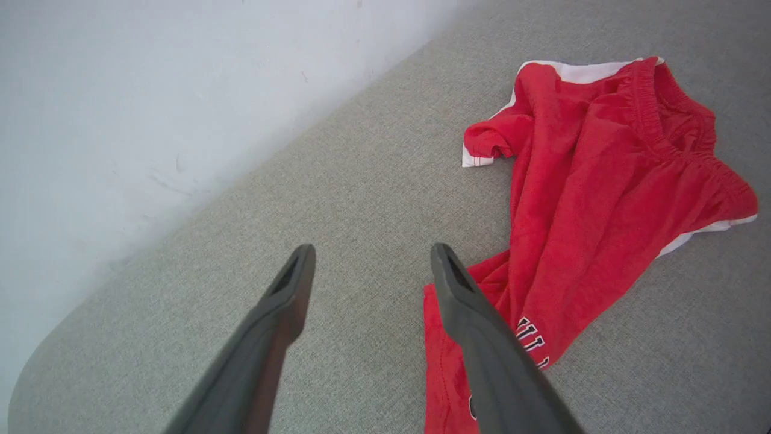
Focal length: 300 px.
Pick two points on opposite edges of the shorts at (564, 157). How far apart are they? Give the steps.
Physical size ≈ 19.8 cm
Edges: (514, 87), (645, 268)
Apparent size = sqrt((645 - 514)^2 + (268 - 87)^2) = 223 px
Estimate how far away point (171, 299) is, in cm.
30.2
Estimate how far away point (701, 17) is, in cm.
34.8
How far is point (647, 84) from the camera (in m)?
0.250
